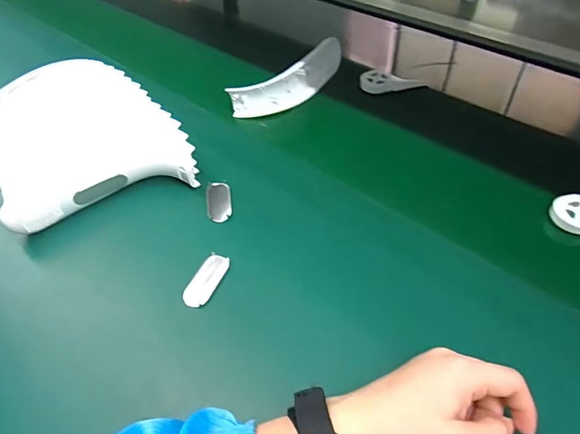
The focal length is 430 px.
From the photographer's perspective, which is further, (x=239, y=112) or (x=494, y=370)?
(x=239, y=112)

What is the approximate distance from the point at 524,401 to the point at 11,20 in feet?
3.571

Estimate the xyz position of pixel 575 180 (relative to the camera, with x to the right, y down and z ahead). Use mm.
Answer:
(1121, -144, 1713)

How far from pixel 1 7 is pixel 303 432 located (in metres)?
1.060

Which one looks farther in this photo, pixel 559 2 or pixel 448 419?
pixel 559 2

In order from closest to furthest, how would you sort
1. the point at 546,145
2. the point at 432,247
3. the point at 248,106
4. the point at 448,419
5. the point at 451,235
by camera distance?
the point at 448,419, the point at 432,247, the point at 451,235, the point at 248,106, the point at 546,145

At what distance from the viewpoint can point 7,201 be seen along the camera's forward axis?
1.471 ft

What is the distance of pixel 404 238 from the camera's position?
0.439 m

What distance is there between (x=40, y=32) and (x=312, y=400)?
0.946 metres

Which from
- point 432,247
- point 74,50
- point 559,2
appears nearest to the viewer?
point 432,247

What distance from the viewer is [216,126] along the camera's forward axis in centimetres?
57.2

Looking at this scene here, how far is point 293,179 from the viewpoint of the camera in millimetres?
497

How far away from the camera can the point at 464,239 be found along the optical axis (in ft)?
1.720

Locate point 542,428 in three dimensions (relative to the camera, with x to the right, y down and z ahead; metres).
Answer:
(0.222, 0.186, 0.385)

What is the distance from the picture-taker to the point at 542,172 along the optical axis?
5.610 ft

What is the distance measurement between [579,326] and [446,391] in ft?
0.582

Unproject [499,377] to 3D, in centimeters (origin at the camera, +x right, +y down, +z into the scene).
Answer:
(13.4, 10.3, 28.0)

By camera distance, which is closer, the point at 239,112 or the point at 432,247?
the point at 432,247

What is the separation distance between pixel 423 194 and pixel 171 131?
32.6cm

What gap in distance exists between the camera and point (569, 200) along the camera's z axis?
452 mm

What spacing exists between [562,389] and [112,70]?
2.121ft

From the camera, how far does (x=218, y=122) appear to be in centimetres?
59.2

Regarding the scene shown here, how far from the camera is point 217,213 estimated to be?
46.6 cm
